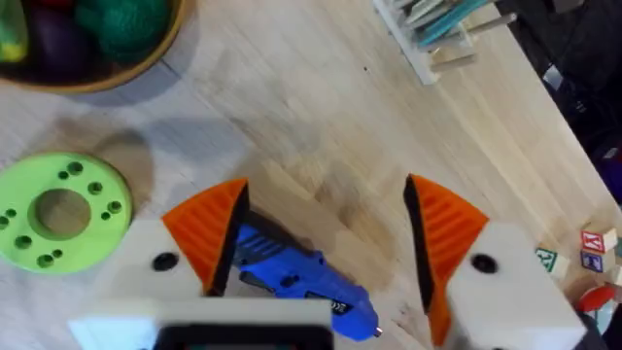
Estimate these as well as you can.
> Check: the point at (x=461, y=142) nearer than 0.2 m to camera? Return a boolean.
false
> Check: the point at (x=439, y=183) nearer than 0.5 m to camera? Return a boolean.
true
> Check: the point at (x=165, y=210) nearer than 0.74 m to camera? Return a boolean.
true
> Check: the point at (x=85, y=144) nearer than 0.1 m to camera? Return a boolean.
false
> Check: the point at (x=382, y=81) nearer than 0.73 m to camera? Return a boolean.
true
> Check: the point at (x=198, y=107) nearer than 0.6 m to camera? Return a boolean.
true
